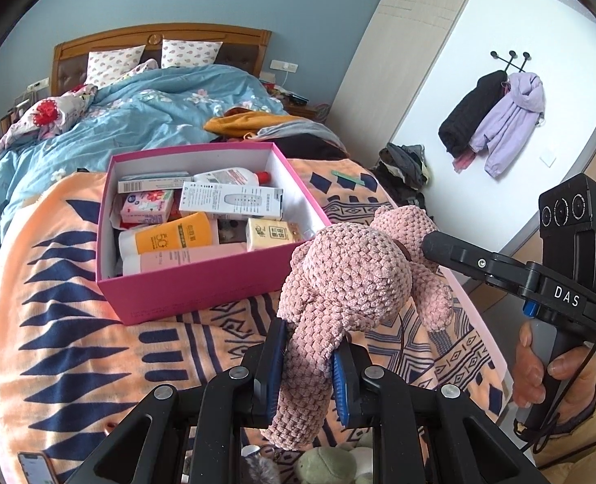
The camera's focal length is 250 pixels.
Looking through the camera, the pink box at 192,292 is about 27.0 cm away.
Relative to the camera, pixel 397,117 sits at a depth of 165.7 cm.
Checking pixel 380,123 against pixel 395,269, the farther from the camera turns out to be pixel 380,123.
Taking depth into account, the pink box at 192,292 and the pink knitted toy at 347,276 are 22.7 cm apart.
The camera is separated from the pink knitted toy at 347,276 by 9.9 cm.
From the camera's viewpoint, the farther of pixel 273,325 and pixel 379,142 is pixel 379,142.
